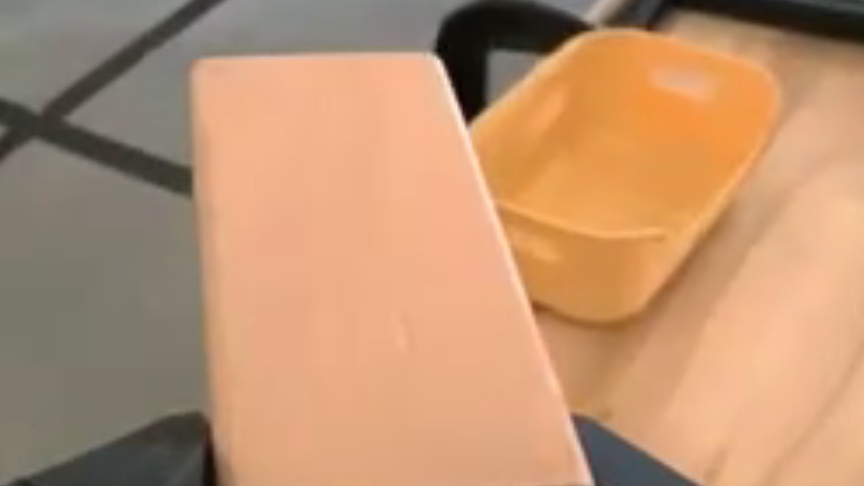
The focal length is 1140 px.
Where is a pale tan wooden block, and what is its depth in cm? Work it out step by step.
Location: (400, 456)
Edge pixels: (212, 377), (543, 354)
Apparent span = √((543 - 212)² + (377 - 354)²) = 332 px
Actual span ≈ 2.8 cm
Distance = focal length · actual span / apparent span = 1140 · 2.8 / 332 = 9.6 cm
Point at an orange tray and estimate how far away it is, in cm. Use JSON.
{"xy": [617, 145], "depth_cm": 57.6}
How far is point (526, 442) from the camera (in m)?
0.09
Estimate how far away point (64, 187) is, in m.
2.06
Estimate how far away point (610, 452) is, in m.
0.10
